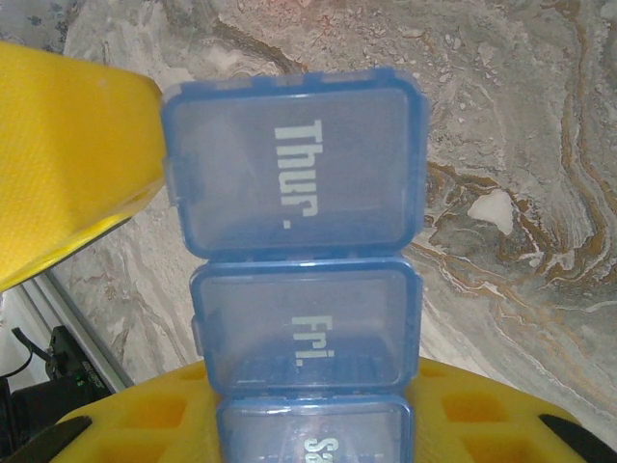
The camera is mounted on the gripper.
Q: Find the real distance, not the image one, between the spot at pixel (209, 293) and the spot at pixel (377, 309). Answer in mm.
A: ~29mm.
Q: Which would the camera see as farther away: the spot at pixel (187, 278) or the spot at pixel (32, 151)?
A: The spot at pixel (187, 278).
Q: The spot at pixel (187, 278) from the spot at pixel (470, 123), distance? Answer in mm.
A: ~242mm.
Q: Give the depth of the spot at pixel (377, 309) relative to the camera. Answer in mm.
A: ~65mm.
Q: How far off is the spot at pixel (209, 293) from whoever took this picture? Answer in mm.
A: ~66mm.
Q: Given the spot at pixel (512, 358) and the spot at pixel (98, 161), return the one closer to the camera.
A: The spot at pixel (98, 161).
